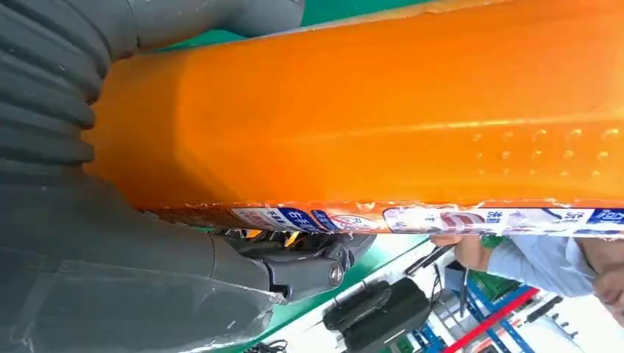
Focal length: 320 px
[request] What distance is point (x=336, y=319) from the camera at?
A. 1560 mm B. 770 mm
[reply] B.
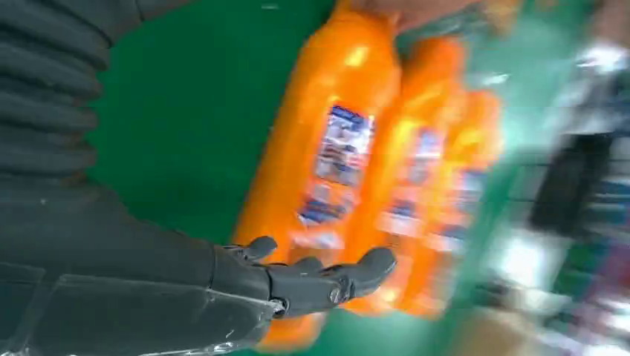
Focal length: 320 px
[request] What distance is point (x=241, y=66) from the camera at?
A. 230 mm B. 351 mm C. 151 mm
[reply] A.
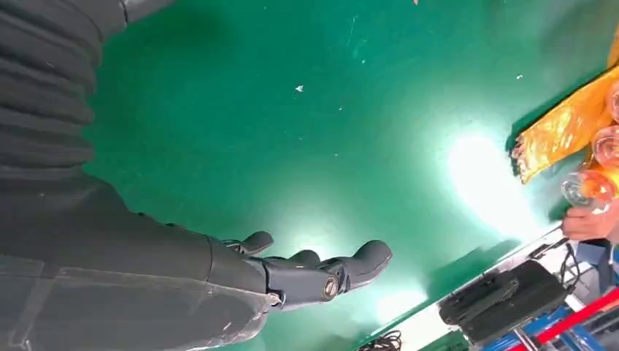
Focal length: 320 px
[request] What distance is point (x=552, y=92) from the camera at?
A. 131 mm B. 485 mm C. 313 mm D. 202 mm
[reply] C.
